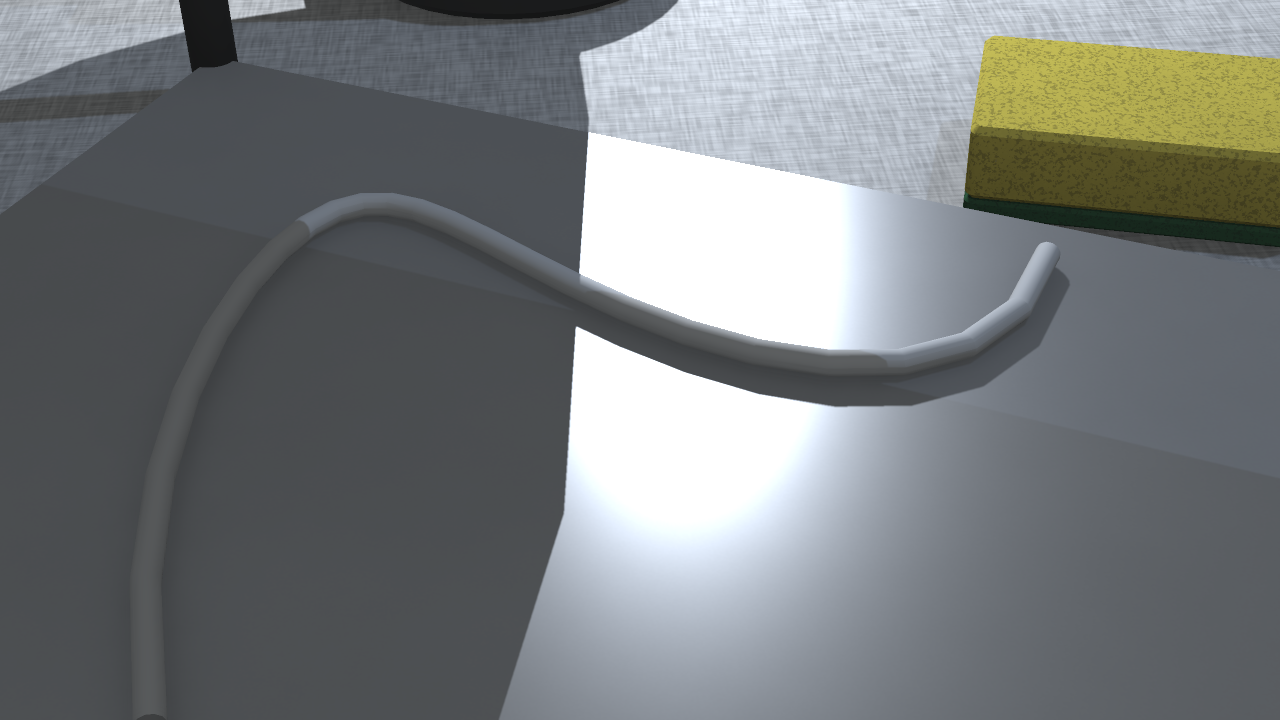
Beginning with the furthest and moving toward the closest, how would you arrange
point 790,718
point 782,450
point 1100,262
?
point 1100,262, point 782,450, point 790,718

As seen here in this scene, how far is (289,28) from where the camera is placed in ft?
2.16

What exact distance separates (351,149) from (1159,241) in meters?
0.24

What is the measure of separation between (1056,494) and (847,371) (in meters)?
0.06

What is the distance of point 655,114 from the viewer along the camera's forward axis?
1.976ft

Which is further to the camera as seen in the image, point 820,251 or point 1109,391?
point 820,251

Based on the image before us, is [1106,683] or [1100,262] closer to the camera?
[1106,683]

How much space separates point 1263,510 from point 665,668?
145 mm

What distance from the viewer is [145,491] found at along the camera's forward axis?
0.42m

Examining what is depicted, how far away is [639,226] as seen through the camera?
518 mm

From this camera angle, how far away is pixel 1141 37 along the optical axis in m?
0.64

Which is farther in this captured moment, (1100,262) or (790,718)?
(1100,262)

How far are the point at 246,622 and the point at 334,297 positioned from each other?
4.90 inches

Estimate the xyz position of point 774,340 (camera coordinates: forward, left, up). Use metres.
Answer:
(0.472, -0.035, 0.005)

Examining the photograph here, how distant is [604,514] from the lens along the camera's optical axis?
0.42 meters

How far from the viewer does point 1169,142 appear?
20.49 inches

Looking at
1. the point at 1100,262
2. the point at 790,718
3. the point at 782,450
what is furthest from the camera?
the point at 1100,262

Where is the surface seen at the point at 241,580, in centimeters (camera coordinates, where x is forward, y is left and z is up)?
(40.2, 8.8, -4.9)

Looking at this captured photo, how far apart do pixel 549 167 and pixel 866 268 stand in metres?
0.11

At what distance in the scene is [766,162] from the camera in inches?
22.66

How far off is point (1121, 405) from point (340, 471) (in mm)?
191

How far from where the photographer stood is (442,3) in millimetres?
660

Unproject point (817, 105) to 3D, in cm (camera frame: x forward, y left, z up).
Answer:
(60.5, -5.9, 8.5)
